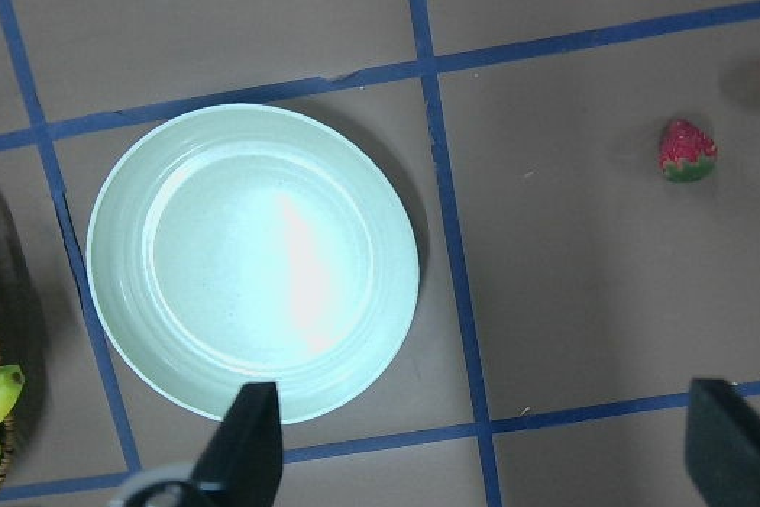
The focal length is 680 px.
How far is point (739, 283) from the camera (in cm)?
42.7
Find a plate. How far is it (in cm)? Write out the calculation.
Position in the image: (251, 257)
Edge pixels: (86, 255), (418, 270)
Apparent size = sqrt((418 - 86)^2 + (270 - 255)^2) = 332 px
Real size: about 19.9 cm
Depth = focal length * real size / apparent size = 680 * 19.9 / 332 = 40.8 cm
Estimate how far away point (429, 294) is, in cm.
43.1
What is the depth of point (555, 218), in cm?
42.0
